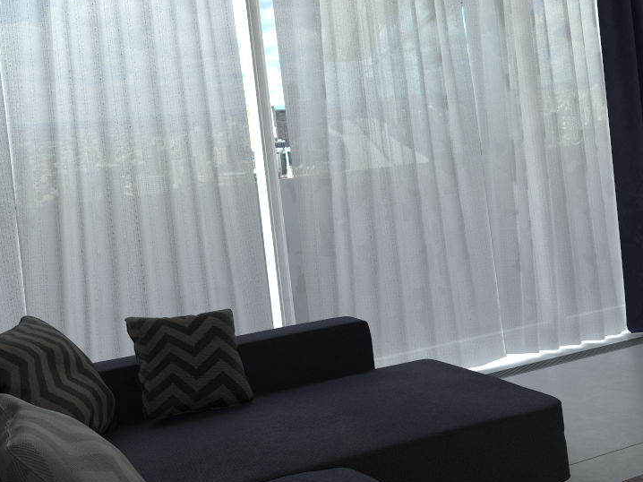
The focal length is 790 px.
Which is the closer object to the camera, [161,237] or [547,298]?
[161,237]

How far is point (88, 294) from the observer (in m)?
3.46

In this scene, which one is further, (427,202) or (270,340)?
(427,202)

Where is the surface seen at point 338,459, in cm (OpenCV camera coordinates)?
(5, 62, 236)

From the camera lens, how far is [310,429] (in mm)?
2550

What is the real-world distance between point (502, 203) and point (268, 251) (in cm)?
135

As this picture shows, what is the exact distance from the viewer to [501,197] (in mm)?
4385

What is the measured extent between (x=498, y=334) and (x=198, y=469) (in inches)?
95.6

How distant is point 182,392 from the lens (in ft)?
9.18

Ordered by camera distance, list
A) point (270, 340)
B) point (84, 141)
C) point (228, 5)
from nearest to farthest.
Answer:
point (270, 340) → point (84, 141) → point (228, 5)

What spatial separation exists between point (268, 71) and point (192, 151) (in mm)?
651

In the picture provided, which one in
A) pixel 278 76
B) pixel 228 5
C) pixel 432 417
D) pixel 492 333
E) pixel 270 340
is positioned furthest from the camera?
pixel 492 333

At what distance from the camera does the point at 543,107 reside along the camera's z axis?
4.43 meters

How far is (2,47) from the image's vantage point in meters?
3.28

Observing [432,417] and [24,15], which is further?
[24,15]

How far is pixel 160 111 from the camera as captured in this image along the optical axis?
354 centimetres

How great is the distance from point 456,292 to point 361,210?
717 millimetres

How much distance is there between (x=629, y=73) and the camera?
470cm

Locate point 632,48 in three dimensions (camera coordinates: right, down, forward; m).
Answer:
(1.82, -1.13, 4.68)

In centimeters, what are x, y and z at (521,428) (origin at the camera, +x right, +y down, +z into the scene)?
(63, 59, 263)

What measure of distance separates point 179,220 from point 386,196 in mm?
1071

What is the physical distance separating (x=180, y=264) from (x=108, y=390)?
983mm

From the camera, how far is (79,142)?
3430mm
